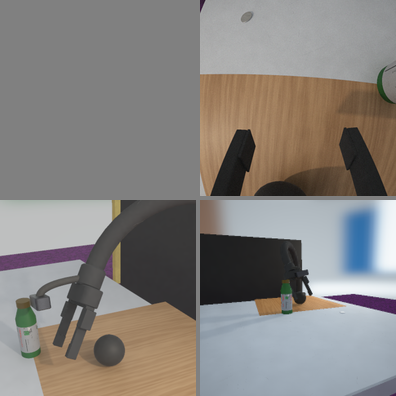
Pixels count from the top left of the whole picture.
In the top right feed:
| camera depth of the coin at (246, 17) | 16.3 cm |
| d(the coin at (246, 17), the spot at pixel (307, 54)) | 11.5 cm |
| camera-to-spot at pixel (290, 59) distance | 14.9 cm |
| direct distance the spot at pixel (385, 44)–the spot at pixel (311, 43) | 9.2 cm |
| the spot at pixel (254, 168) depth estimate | 15.7 cm |
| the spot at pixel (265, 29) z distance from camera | 15.8 cm |
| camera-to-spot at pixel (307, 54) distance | 14.6 cm |
